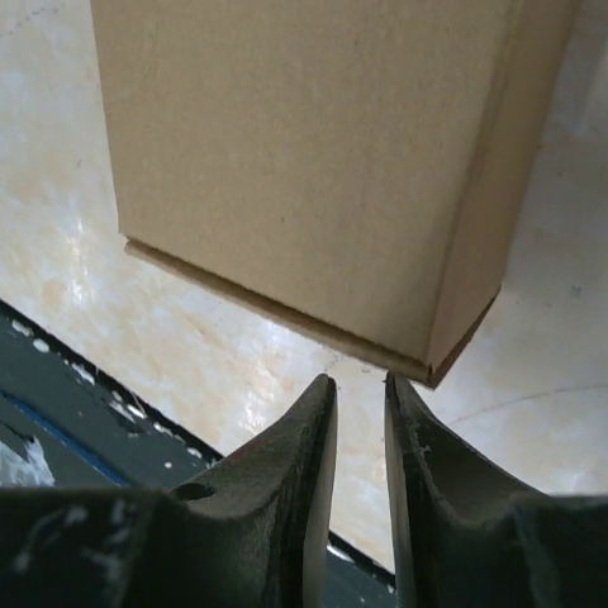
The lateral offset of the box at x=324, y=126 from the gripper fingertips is 0.5 cm to the left.
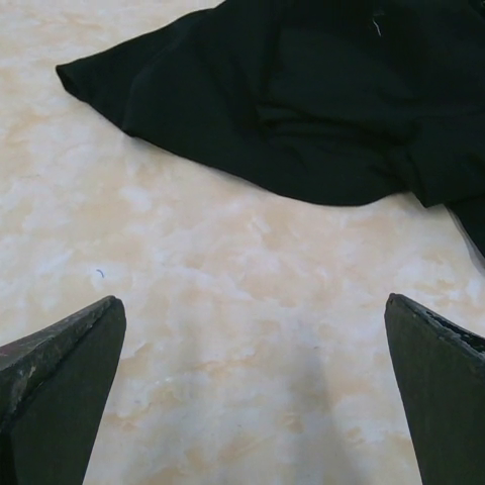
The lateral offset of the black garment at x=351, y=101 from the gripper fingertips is 6.0 cm to the right.
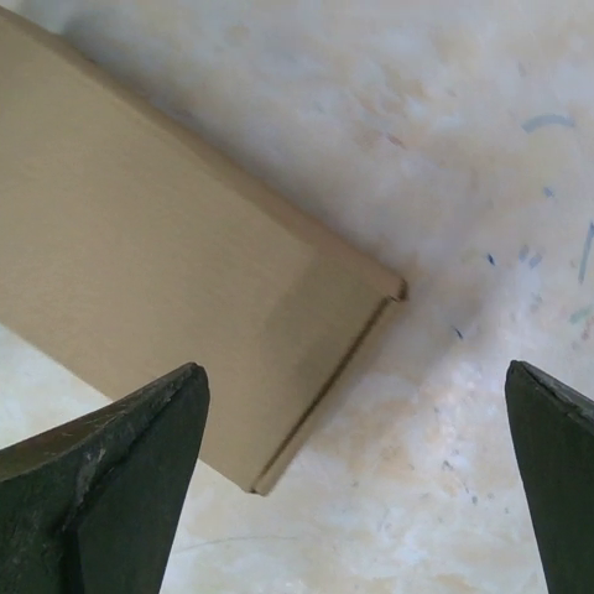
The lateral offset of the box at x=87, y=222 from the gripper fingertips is 9.3 cm to the left.
